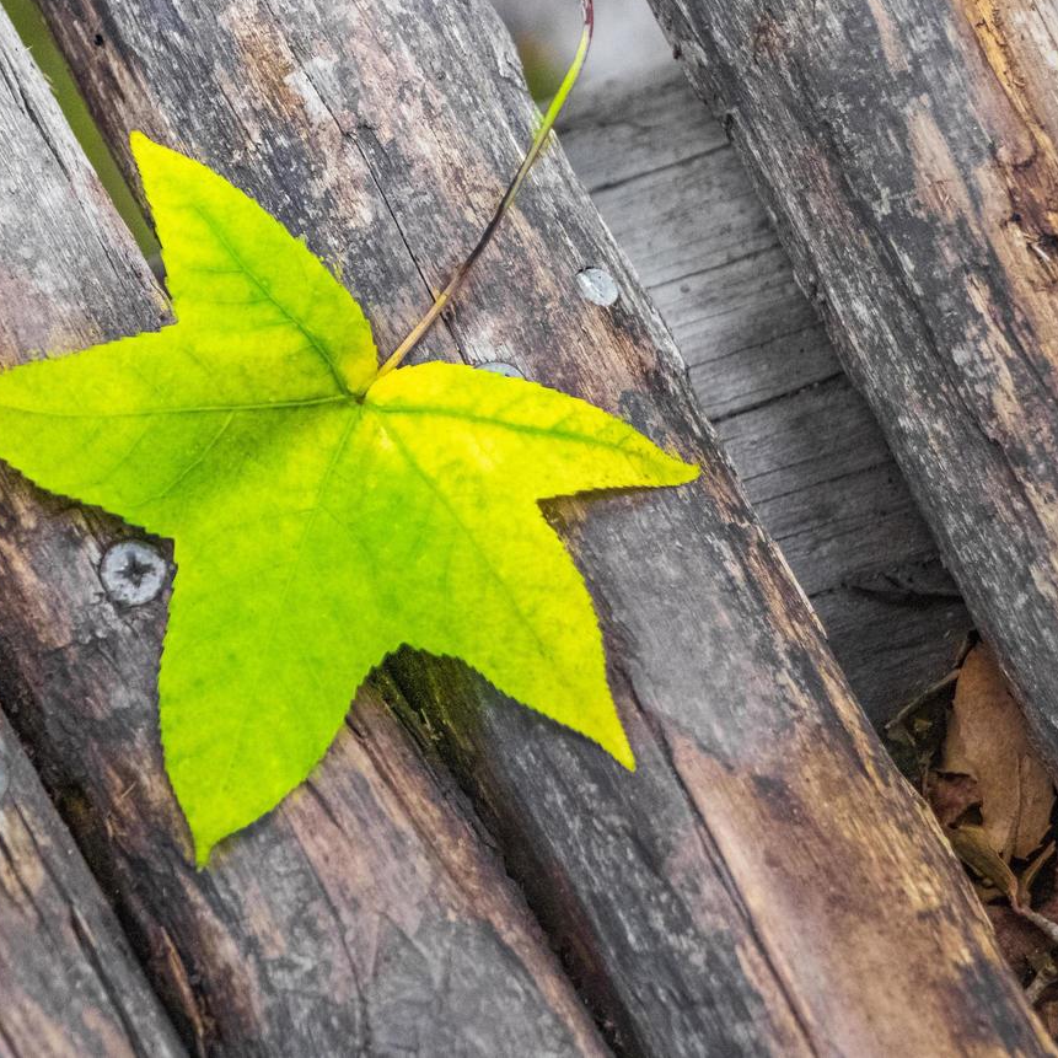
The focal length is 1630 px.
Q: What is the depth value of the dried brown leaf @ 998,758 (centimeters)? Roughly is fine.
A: Around 27 centimetres
